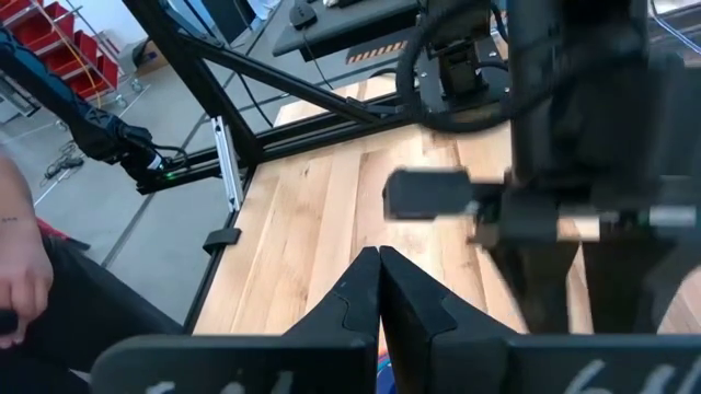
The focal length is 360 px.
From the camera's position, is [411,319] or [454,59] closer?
[411,319]

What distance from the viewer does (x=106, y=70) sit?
4.056m

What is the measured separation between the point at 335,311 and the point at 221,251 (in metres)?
0.483

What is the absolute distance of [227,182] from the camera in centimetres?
57.0

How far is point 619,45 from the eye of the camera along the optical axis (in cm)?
12.9

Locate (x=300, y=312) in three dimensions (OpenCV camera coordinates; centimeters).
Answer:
(-5.2, 12.4, 38.8)

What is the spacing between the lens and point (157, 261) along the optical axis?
1962 mm

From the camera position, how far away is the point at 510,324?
0.985ft

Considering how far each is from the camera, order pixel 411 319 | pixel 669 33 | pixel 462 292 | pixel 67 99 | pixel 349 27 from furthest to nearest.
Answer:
pixel 349 27 > pixel 67 99 > pixel 669 33 > pixel 462 292 > pixel 411 319

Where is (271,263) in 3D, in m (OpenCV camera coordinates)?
(-0.099, 0.082, 0.456)

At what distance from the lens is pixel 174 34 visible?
47.4 centimetres

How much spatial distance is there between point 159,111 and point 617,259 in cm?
427.9

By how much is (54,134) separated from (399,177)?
5425mm

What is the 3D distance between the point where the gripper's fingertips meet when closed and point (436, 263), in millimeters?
274

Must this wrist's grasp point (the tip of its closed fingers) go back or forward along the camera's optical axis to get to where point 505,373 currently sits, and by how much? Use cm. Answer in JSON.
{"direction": "back", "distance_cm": 7.0}

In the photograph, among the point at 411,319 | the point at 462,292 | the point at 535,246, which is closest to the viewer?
the point at 411,319

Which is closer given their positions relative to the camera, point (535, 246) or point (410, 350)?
point (410, 350)

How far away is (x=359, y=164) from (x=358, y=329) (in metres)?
0.473

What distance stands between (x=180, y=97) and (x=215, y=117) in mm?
3696

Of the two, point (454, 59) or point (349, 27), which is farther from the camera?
point (349, 27)

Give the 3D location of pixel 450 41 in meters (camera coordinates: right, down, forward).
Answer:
(0.135, -0.208, 0.466)

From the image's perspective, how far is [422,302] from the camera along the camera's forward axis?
0.229 feet

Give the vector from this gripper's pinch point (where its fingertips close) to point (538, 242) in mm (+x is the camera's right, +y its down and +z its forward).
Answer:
(68, -1, 37)

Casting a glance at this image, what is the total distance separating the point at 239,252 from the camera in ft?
1.622

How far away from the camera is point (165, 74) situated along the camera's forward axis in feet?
15.224

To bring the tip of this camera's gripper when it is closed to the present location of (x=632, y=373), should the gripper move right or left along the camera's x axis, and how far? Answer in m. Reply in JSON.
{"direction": "right", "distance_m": 0.019}

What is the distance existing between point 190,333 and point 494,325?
44.8cm
